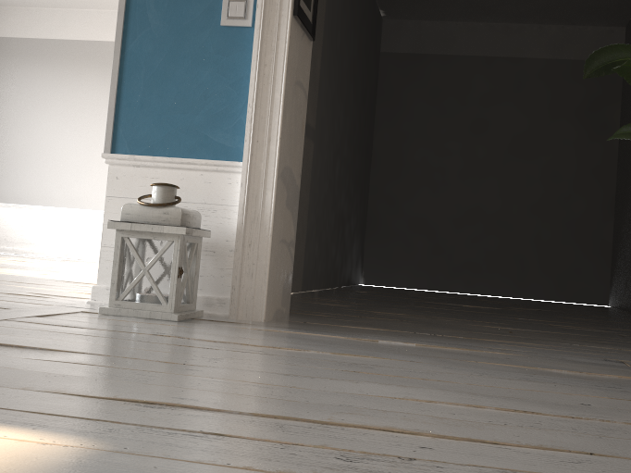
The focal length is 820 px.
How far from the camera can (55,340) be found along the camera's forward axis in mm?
2051

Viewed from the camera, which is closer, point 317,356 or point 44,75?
point 317,356

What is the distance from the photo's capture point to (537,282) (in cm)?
872

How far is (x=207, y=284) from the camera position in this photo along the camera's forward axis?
315cm

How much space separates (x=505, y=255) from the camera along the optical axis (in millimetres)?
8800

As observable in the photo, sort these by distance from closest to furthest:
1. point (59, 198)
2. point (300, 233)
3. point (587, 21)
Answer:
point (300, 233)
point (587, 21)
point (59, 198)

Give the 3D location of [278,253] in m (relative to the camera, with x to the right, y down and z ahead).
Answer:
(-0.14, 0.06, 3.22)

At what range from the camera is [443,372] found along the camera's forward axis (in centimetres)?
202

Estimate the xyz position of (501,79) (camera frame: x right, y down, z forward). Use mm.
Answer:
(2048, -1727, 8886)

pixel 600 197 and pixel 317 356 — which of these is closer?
pixel 317 356

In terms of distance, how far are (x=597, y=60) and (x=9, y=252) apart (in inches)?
334

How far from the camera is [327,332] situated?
9.28 feet

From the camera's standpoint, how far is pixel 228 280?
10.3ft

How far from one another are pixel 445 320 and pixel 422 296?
2934 mm

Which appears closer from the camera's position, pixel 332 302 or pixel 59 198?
pixel 332 302

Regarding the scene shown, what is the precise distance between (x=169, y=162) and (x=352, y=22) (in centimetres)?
434

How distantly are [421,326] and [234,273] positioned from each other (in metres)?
0.91

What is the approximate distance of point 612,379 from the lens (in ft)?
7.24

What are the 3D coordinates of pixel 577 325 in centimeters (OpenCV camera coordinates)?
(147, 50, 456)

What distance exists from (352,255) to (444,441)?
7.03 meters

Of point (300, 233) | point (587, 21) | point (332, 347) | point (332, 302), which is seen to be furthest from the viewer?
point (587, 21)

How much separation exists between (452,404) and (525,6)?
24.6 feet

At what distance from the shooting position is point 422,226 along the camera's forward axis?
898 cm
